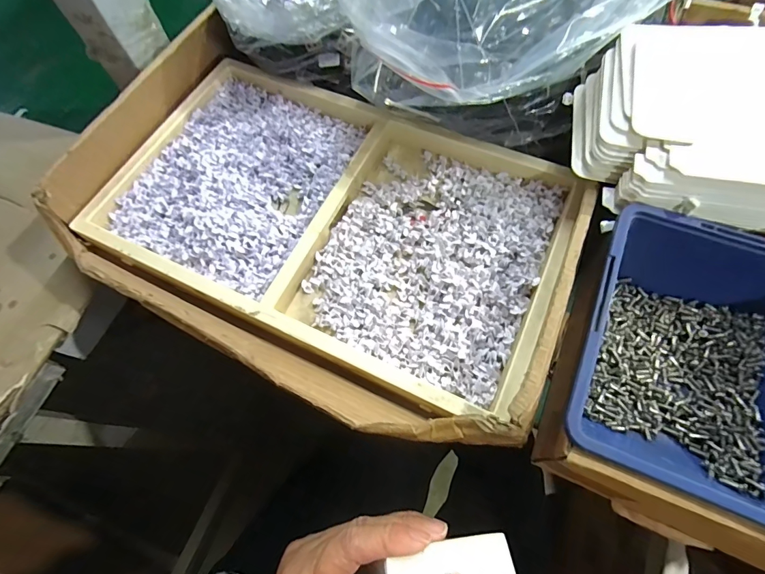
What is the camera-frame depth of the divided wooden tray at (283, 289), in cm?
28.3
